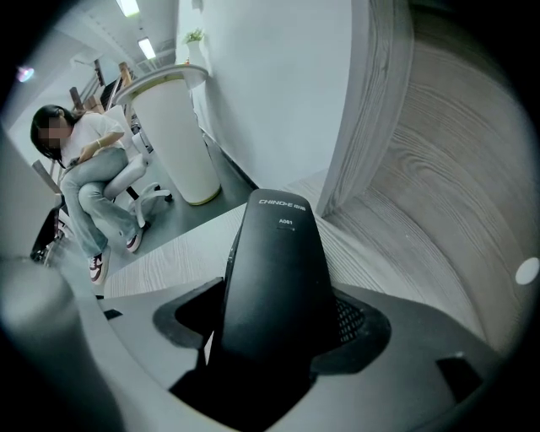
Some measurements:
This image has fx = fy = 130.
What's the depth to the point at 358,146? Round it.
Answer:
3 inches
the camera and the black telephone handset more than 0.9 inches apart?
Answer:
yes
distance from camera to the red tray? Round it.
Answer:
No red tray in view, so I can't say.
